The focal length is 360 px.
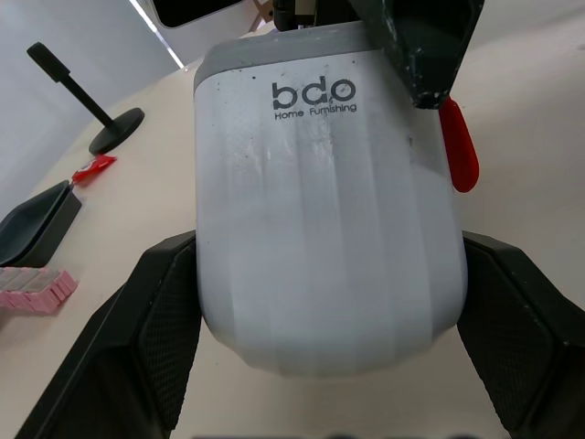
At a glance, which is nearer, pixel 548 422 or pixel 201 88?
pixel 548 422

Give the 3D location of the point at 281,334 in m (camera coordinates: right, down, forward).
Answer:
(-0.003, 0.023, 0.071)

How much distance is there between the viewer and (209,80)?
8.7cm

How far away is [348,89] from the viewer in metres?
0.08

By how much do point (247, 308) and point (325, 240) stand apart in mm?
21

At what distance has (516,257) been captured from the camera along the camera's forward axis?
0.235 ft

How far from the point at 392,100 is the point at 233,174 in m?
0.04

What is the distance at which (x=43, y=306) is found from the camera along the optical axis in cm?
27.9

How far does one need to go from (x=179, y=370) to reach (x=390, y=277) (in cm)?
4.6

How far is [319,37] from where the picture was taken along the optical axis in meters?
0.08

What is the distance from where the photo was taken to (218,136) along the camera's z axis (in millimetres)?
83

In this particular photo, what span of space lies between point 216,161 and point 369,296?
44 mm

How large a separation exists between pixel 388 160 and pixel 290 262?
29 millimetres

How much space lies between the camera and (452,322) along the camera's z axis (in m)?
0.07

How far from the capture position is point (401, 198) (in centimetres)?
7.4

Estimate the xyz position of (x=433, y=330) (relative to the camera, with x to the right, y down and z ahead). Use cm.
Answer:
(2.8, 2.3, 7.2)

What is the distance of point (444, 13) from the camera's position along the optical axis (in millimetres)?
68

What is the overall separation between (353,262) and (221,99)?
4.9cm

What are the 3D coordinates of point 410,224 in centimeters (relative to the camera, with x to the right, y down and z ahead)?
(2.3, 0.1, 7.3)
